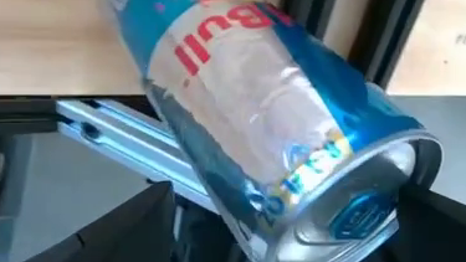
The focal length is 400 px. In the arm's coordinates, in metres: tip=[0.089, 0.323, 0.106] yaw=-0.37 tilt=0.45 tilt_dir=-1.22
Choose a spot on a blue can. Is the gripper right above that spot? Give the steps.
Blue can: pixel (262, 179)
Going straight down, the gripper lands at: (296, 198)
Gap right in the picture ≈ -0.013 m
Gap up in the picture ≈ 0.022 m
Picture right, in the arm's axes = (cos(yaw), sin(yaw)) = (cos(-0.37), sin(-0.37)) = (0.932, -0.362)
Picture up, in the arm's axes = (-sin(yaw), cos(yaw)) = (0.362, 0.932)
Move = gap right * picture right + gap up * picture up = -0.013 * (0.932, -0.362) + 0.022 * (0.362, 0.932) = (-0.004, 0.025) m
Target = tip + move = (0.089, 0.323) + (-0.004, 0.025) = (0.085, 0.348) m
Distance to move = sqrt((-0.004)^2 + 0.025^2) = 0.025 m
Lined up (within 0.02 m)? 0.025 >= 0.02, so no
